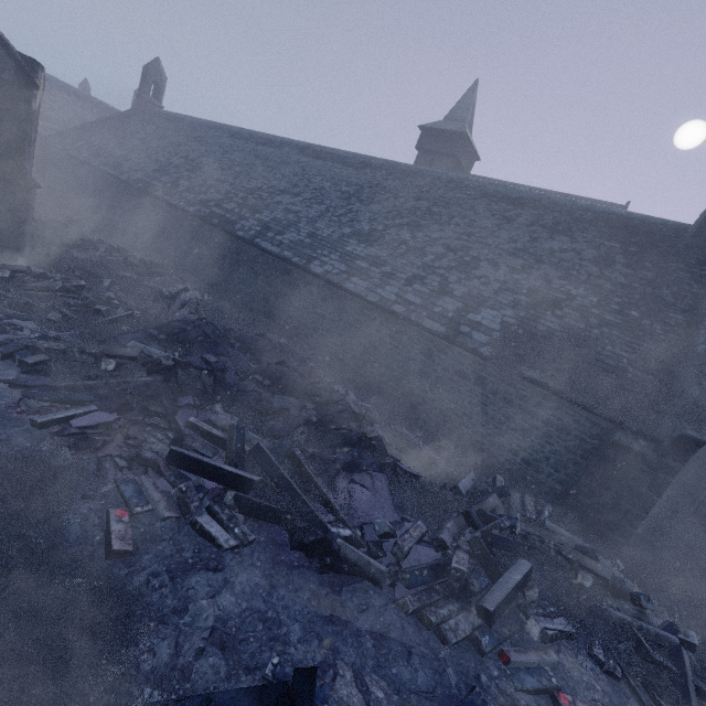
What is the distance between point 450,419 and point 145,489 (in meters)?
7.85

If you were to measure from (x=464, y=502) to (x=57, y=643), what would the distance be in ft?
20.8

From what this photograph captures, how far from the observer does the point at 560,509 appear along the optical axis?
27.9 ft

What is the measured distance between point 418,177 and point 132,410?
1628 centimetres

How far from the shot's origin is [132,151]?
24484 millimetres

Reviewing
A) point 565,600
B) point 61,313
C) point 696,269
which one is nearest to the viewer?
point 565,600

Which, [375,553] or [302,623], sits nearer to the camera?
[302,623]

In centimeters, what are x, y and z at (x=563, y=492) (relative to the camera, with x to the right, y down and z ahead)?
(516, 343, 867)

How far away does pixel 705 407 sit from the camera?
7.26 meters

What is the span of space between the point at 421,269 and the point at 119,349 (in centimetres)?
920

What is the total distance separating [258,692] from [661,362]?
1054 centimetres

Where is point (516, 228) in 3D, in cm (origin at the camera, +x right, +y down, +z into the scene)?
(609, -461, 1312)

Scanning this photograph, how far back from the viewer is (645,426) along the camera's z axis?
7.73m

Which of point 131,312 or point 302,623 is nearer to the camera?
point 302,623

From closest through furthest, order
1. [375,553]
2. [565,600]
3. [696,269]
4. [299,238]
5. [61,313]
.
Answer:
1. [375,553]
2. [565,600]
3. [61,313]
4. [696,269]
5. [299,238]

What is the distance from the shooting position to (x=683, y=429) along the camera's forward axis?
23.9 ft

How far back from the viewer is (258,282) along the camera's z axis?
1480cm

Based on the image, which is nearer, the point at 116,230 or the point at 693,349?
the point at 693,349

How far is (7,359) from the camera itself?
630cm

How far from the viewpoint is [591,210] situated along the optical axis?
1344 centimetres

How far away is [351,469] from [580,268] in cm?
997

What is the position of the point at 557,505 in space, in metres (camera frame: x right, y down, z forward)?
(4.95, 3.70, 8.54)

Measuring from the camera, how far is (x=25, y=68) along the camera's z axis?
9086 millimetres
